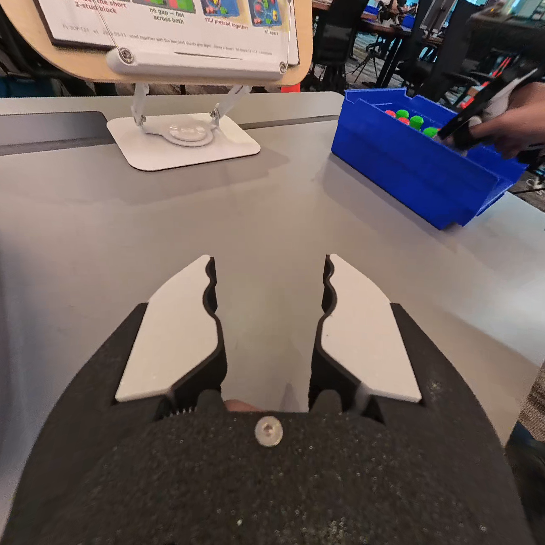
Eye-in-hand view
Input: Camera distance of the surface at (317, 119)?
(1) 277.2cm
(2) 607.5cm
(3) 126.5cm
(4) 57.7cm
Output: (4)
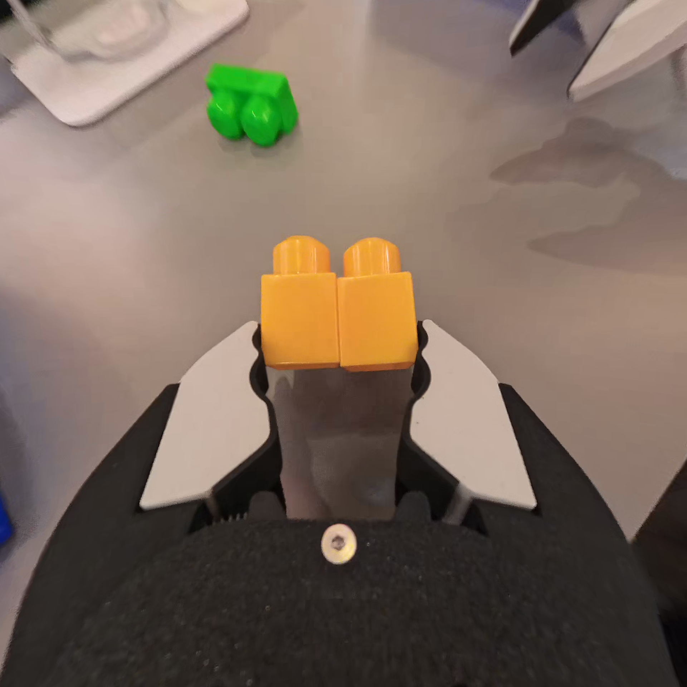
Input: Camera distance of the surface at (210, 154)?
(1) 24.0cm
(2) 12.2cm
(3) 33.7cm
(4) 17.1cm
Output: (1)
